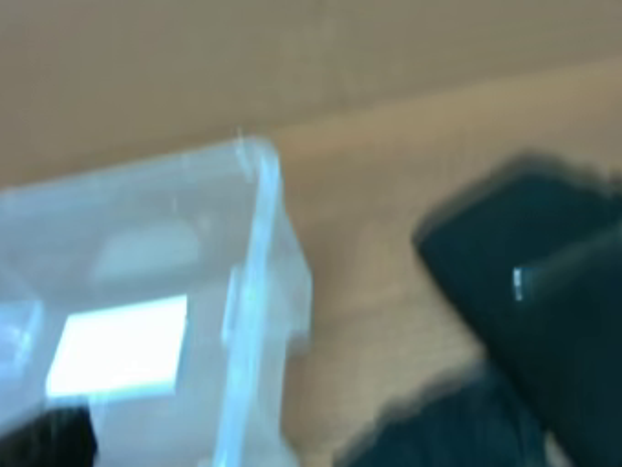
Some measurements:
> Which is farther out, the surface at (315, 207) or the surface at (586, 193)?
surface at (315, 207)
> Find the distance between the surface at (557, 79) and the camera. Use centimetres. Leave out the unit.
57.6
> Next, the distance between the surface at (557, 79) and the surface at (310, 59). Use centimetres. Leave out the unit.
25.6
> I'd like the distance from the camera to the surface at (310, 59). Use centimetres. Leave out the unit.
62.6
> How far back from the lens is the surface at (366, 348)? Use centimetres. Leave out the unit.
46.0
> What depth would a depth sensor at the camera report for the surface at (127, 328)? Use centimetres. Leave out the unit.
55.8
